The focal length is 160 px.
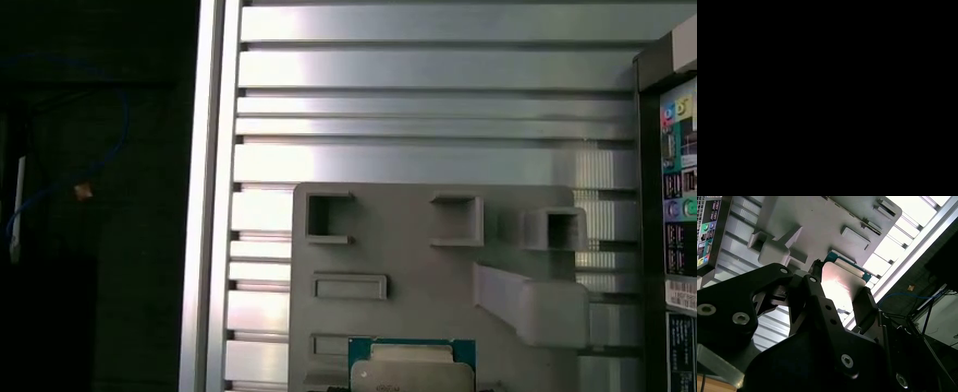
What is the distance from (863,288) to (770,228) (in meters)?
0.232

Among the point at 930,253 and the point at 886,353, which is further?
the point at 930,253

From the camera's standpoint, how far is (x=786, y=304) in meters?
0.111

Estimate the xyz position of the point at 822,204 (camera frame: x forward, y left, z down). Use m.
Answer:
(0.274, 0.007, -0.152)

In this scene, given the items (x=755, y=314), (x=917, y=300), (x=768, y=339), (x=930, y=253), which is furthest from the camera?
(x=917, y=300)

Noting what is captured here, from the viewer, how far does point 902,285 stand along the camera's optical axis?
1.248 meters

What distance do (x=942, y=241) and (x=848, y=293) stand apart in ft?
4.025

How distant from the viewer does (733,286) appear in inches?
3.07

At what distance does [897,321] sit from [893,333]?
4.725 feet

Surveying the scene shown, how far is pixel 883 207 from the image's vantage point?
10.17 inches

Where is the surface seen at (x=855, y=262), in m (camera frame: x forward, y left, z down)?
(0.323, -0.057, -0.063)

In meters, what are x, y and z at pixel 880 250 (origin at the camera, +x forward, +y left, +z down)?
(0.321, -0.106, -0.085)

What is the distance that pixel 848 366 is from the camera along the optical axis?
6.1 cm

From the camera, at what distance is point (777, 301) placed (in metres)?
0.107

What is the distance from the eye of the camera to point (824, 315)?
8.0cm

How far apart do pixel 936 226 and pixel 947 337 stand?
1451mm

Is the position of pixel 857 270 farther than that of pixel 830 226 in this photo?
No

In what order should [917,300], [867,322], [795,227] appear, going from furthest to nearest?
[917,300] > [795,227] > [867,322]

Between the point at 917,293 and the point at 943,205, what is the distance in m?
1.137

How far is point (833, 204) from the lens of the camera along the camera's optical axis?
0.898ft

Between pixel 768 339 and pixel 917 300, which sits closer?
pixel 768 339

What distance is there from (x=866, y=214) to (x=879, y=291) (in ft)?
0.557

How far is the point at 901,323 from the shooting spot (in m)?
1.396
